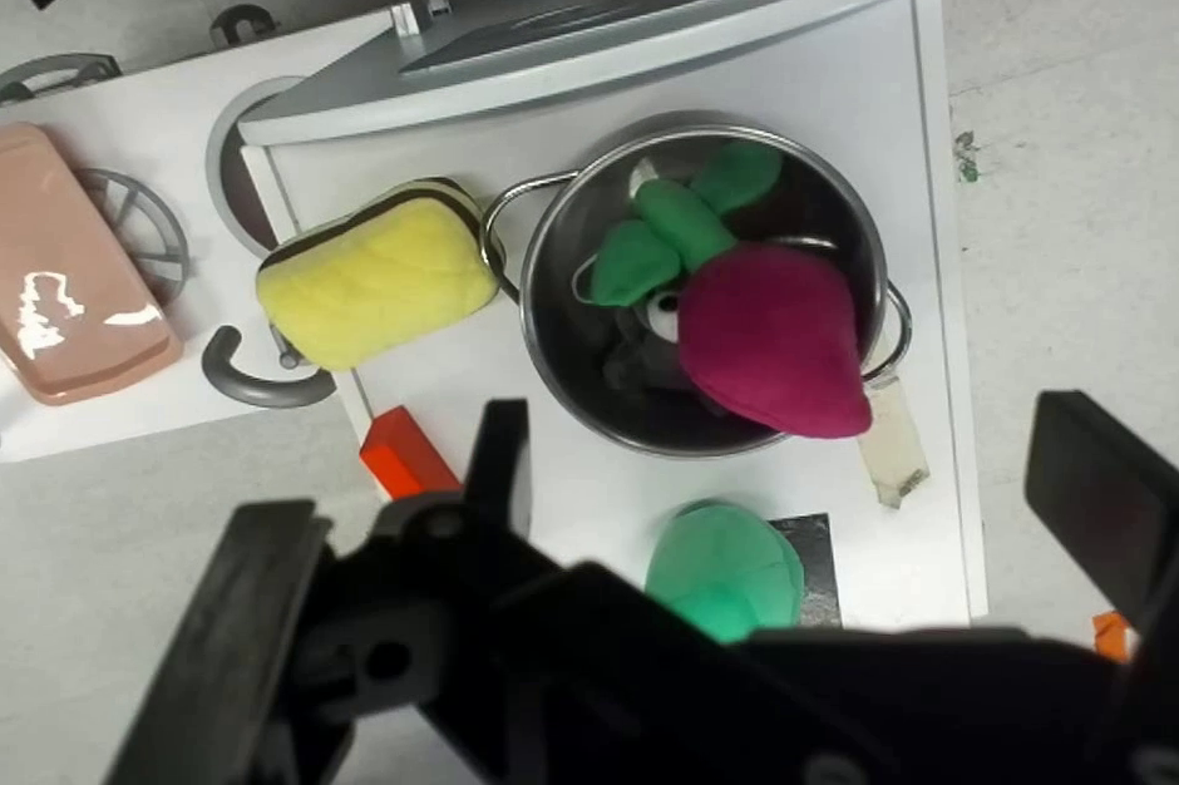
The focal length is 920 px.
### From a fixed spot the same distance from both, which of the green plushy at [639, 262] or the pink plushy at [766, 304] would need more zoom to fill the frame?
The green plushy.

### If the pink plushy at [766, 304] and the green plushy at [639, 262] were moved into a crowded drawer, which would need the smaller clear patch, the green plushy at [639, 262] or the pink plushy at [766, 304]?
The green plushy.

